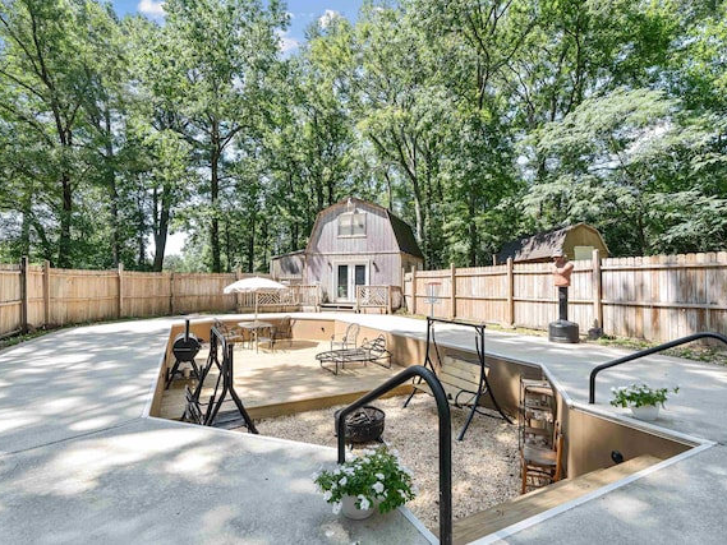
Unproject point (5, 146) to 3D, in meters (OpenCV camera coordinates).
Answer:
(-14.32, -5.07, 14.63)

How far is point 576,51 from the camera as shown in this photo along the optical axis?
15935 millimetres

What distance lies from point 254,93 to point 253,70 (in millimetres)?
1240

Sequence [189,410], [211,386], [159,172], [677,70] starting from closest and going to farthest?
[189,410], [211,386], [677,70], [159,172]

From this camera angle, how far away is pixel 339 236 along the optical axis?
1668 cm

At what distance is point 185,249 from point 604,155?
90.1ft

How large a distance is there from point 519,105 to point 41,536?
2356 centimetres

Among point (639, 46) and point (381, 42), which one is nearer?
point (639, 46)

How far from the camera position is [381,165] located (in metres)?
22.8

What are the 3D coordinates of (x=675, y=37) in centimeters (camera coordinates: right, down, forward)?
(1290, -971, 1430)

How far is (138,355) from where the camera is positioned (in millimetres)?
6420

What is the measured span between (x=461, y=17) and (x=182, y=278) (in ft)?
55.5

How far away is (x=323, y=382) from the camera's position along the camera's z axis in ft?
22.6

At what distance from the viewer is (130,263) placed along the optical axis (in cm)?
2210

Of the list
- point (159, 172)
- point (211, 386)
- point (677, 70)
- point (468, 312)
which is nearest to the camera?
point (211, 386)

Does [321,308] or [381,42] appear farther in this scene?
[381,42]

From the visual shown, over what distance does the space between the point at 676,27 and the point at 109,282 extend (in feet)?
79.0

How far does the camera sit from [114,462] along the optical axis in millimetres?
2503

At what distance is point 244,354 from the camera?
9648mm

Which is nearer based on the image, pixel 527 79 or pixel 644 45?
pixel 644 45

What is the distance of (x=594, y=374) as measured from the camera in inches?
133

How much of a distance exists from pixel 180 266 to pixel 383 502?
57.2 m

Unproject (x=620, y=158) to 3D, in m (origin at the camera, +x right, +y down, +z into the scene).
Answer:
(9.18, -4.06, 12.40)
